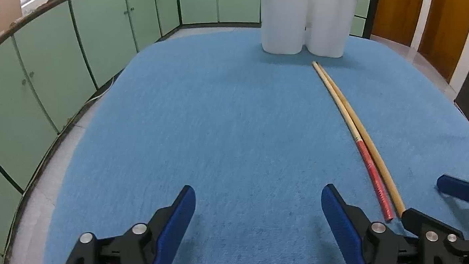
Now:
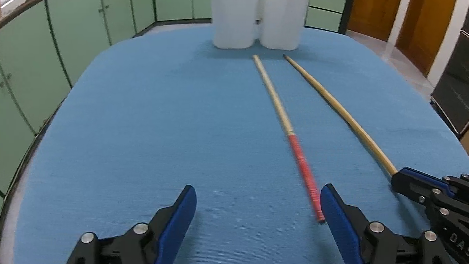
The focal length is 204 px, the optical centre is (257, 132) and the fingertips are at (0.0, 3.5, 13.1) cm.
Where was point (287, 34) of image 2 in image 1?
[334, 41]
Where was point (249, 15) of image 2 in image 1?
[298, 21]
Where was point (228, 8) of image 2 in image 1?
[278, 13]
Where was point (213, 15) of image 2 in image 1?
[262, 20]
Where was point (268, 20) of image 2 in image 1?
[316, 27]
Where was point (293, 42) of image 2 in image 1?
[339, 50]
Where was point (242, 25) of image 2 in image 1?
[292, 31]
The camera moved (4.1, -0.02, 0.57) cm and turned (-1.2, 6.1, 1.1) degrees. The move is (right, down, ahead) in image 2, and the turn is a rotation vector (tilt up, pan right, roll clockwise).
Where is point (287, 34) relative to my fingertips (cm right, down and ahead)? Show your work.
In image 1: (334, 41)
Lens distortion: too large to triangulate
Depth by eye ≈ 28.8 cm
Right of the camera ≈ 4.6 cm
Down from the camera ≈ -15.3 cm
Offset = (right, down, depth) - fingertips = (4.6, -15.3, 28.8) - (0.0, 3.5, 13.1) = (4.6, -18.8, 15.7) cm
Would closing now pinch that exact spot? no
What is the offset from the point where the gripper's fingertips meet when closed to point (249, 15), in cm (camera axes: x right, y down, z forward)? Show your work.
In image 1: (298, 21)
Lens distortion: too large to triangulate
Depth by eye ≈ 25.9 cm
Right of the camera ≈ -1.3 cm
Down from the camera ≈ -16.8 cm
Offset = (right, down, depth) - fingertips = (-1.3, -16.8, 25.9) - (0.0, 3.5, 13.1) = (-1.3, -20.3, 12.8) cm
Would closing now pinch that exact spot? no
